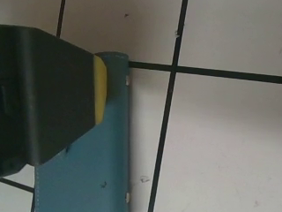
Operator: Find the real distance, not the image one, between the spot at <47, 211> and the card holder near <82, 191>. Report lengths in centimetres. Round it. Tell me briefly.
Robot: Approximately 3 cm.
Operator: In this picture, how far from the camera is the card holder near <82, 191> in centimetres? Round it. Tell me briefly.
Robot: 22 cm or so.
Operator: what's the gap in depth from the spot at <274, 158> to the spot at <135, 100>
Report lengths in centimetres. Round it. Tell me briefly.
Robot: Roughly 5 cm.
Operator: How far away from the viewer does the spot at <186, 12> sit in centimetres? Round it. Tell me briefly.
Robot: Somewhere near 21 cm.
